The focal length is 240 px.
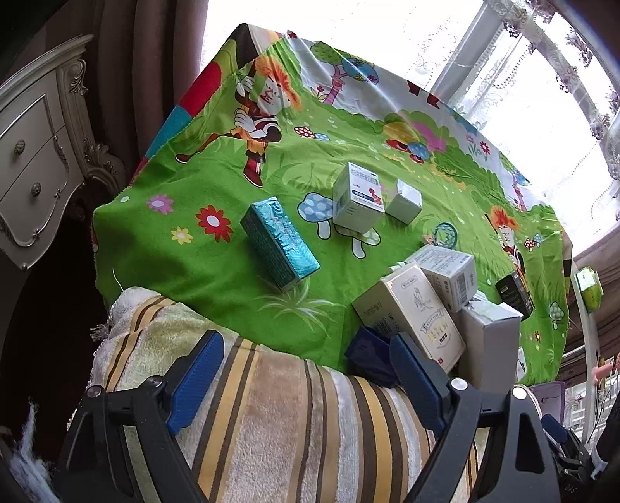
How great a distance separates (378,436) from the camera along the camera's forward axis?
0.105 m

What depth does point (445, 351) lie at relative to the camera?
16.0 centimetres

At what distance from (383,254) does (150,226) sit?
0.766 ft

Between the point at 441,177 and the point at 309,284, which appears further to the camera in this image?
the point at 441,177

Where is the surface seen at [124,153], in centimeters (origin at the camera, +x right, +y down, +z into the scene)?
(-46.8, -29.6, 43.3)

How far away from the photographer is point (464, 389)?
0.062 meters

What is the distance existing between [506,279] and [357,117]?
40.9 cm

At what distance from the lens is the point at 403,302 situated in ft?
0.558

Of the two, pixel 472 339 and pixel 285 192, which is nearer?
pixel 472 339

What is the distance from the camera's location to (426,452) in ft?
0.324

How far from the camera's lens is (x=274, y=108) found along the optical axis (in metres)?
0.302

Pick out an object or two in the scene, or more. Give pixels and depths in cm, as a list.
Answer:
- striped towel (271, 418): 9.8 cm
- teal box (278, 243): 17.4 cm

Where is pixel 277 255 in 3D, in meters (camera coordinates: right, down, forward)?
(-0.022, -0.010, 0.179)

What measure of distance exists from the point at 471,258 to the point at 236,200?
0.724 feet

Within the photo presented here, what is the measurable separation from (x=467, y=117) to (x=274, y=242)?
26.40 inches

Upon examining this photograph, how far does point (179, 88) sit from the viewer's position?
34.8 cm

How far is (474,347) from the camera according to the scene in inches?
5.89

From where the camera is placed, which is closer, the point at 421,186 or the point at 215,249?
the point at 215,249
